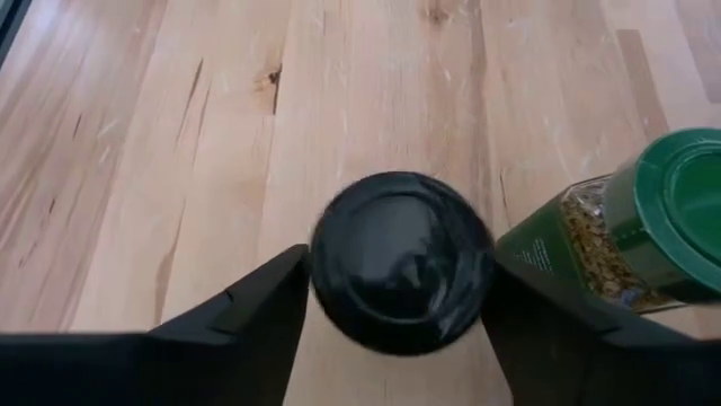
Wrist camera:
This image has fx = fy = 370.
Operator: Do you agree or disagree: the gripper isn't to the right of the green-lidded jar in the wrist camera image.
[A] disagree [B] agree
Robot: B
Operator: If the gripper moved sideways into the green-lidded jar, which side of the gripper, right or left, would trail behind the contact, as the camera sees it?
[A] right [B] left
Robot: B
Operator: If I flick the lid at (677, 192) sideways toward whichever left-or-right border of the image is farthest, does it go right or left?
[A] left [B] right
Robot: A
